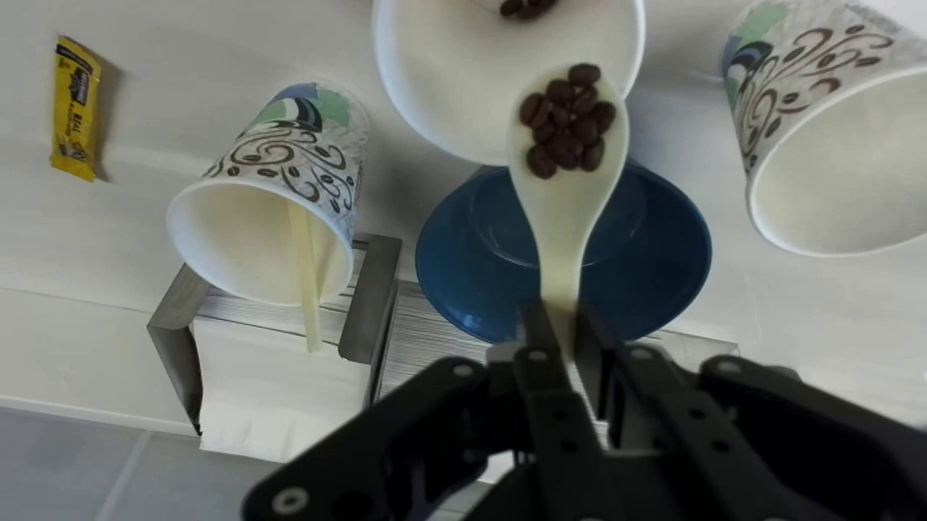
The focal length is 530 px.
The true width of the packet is 2.9 cm.
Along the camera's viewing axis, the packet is 32.8 cm out.
